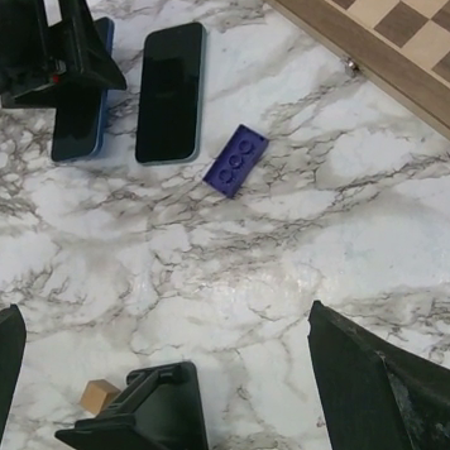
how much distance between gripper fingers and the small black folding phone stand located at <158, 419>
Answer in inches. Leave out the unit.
13

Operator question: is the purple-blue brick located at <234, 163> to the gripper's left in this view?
no

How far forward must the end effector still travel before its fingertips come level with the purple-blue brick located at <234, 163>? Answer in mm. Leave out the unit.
279

